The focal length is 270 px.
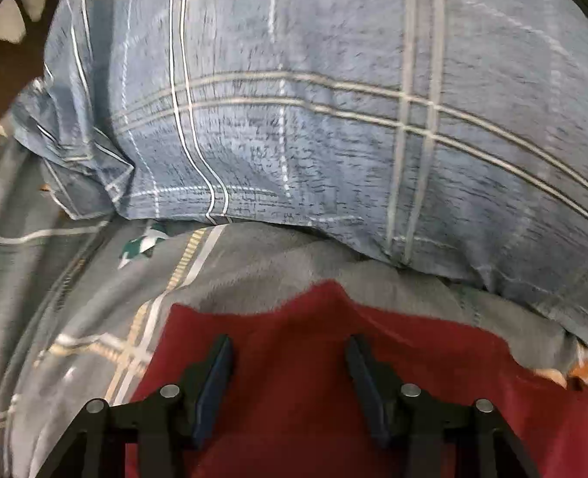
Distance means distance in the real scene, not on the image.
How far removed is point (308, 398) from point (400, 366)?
47 mm

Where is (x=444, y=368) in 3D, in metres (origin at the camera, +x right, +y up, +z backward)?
(0.076, -0.062, -0.106)

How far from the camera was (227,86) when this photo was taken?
0.496 feet

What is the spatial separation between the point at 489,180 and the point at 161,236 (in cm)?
23.8

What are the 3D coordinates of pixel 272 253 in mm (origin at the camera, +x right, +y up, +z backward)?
(-14, -10, -177)

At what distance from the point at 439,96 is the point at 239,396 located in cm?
18.3

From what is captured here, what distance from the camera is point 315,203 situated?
176 mm

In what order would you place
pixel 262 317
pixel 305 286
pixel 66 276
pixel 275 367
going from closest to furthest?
pixel 275 367 < pixel 262 317 < pixel 305 286 < pixel 66 276

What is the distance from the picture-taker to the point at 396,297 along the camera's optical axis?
158 millimetres

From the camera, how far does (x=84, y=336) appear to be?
13.7 centimetres

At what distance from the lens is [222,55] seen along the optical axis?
142 mm

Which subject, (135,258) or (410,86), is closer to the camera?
(410,86)

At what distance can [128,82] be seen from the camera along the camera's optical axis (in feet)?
0.563

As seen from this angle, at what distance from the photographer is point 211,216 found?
0.215m

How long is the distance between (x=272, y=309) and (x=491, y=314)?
6.21 inches

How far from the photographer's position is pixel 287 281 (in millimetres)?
158

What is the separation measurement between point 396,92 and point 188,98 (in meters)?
0.139

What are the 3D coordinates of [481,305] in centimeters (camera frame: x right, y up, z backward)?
(13.8, -4.5, -15.4)

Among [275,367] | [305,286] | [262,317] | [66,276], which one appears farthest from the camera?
[66,276]

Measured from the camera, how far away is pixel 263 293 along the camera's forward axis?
15.1 centimetres

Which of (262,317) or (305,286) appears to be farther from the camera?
(305,286)

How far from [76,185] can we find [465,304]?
0.364 metres

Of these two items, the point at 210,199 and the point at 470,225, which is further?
the point at 210,199
